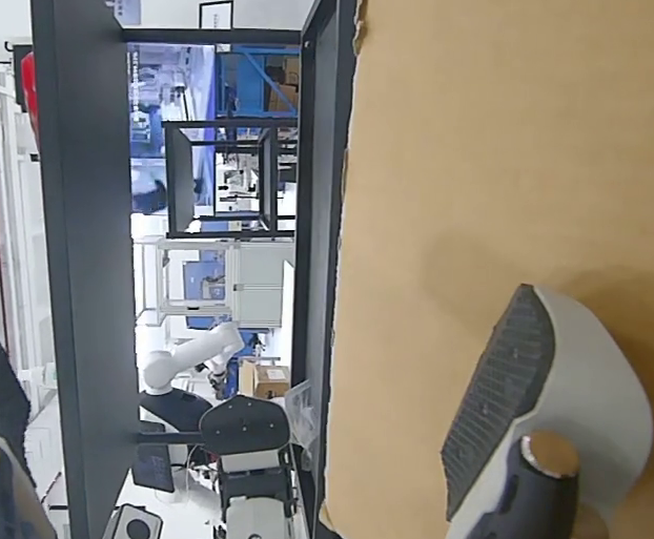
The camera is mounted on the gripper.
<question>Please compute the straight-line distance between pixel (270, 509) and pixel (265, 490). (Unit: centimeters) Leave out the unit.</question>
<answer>1.4</answer>
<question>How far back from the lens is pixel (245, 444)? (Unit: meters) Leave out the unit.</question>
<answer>0.330</answer>
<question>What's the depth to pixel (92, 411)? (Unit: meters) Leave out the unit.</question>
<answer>0.645</answer>
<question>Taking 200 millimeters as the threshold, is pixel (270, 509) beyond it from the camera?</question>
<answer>yes</answer>
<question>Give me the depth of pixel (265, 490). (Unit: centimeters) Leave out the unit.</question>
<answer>32.8</answer>
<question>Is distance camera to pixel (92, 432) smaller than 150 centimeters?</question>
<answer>yes</answer>
